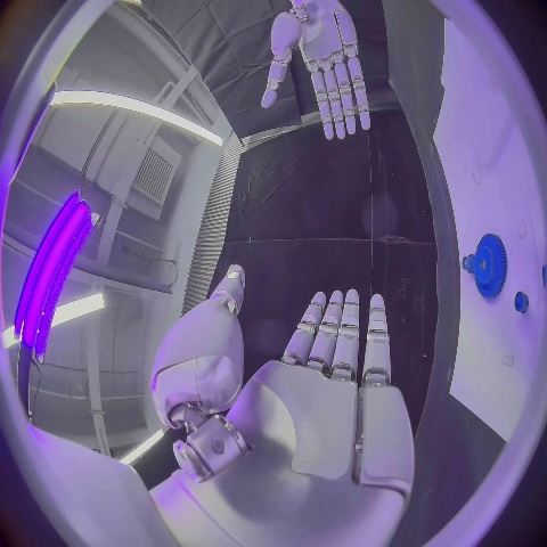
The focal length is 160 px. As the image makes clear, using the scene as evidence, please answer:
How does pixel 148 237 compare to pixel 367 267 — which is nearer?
pixel 367 267

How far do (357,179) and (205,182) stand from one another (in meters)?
1.498

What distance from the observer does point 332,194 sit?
79.2 cm

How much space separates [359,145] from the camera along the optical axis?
2.429ft

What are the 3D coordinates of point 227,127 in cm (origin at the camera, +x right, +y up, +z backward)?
(-59.7, 143.4, -149.8)

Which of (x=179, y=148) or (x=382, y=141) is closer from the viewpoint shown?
(x=382, y=141)

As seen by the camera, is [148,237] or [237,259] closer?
[237,259]

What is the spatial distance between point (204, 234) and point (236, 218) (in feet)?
1.325

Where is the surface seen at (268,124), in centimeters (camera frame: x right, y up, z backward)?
(-6.6, 97.2, -103.0)

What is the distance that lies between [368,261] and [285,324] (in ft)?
1.623

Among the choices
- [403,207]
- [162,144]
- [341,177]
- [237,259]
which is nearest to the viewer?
[403,207]

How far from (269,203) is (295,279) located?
460 mm

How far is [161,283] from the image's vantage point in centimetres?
153.5

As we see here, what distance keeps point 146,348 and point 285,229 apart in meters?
1.711

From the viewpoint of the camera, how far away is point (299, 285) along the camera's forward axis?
806 mm

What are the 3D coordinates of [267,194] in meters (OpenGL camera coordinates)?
(-0.064, 0.442, -1.008)

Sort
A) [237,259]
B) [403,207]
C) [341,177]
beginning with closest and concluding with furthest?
[403,207] → [341,177] → [237,259]

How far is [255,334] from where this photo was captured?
867 millimetres

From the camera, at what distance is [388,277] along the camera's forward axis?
1.991ft

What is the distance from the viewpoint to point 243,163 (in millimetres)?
1204

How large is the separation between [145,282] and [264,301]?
4.905 feet

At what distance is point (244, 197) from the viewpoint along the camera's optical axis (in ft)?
3.652

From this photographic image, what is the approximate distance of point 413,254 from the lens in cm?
55.9
